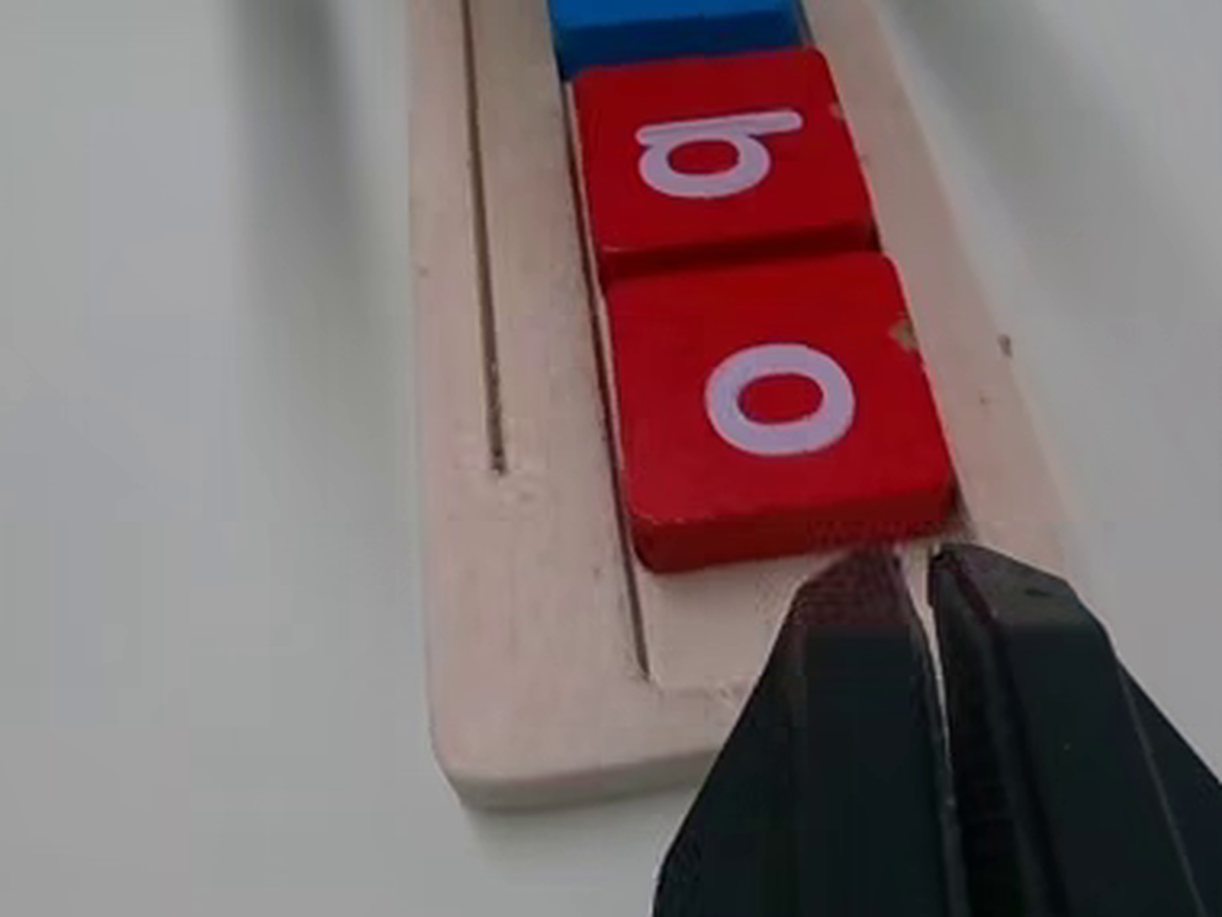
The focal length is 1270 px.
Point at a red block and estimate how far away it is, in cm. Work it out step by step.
Position in the image: (776, 407)
Edge pixels: (619, 430), (928, 384)
Size in pixels = √((928 - 619)² + (430 - 384)²) = 312 px
Actual size ≈ 3.1 cm
Distance = focal length × actual size / size in pixels = 1270 × 3.1 / 312 = 12.6 cm
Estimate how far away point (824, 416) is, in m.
0.12
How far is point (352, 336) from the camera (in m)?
0.15
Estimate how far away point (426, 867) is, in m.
0.12
